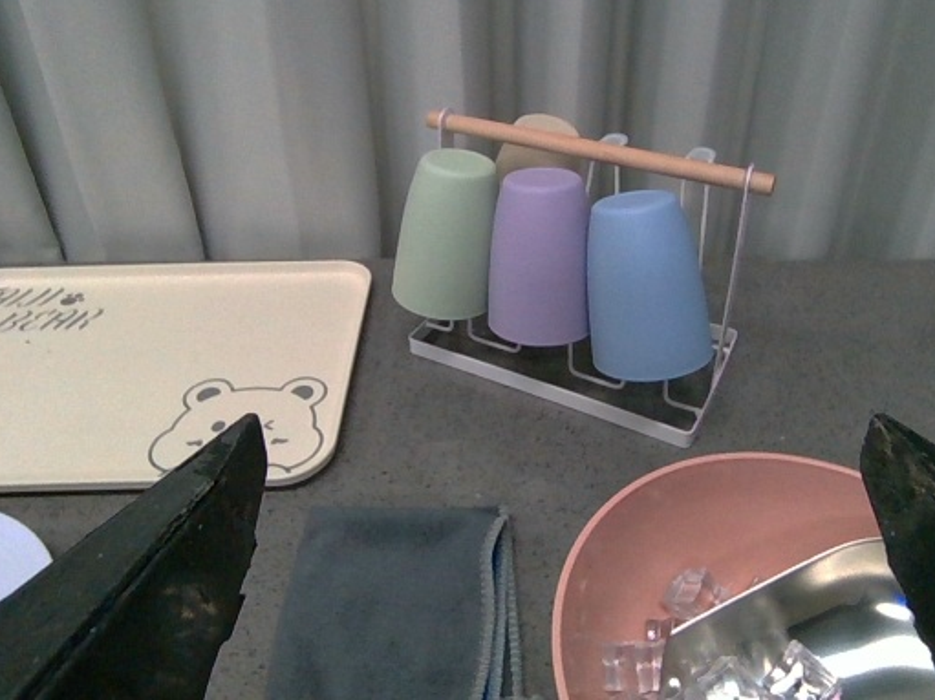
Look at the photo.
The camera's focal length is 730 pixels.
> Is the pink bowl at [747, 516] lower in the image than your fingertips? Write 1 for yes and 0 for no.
1
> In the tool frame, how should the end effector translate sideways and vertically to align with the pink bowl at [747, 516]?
Right 115 millimeters, down 207 millimeters
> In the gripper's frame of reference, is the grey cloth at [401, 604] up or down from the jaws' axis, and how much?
Down 270 millimeters
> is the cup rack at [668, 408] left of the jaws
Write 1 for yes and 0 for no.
0
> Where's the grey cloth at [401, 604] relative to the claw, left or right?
Left
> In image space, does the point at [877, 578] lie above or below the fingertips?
Below
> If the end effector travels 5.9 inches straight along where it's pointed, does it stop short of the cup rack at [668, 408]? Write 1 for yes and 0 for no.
1
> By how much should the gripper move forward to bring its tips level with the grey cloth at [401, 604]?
164 millimeters
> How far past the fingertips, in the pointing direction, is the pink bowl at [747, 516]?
167 millimeters
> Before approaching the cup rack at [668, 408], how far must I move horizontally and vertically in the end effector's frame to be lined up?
Right 116 millimeters, down 268 millimeters
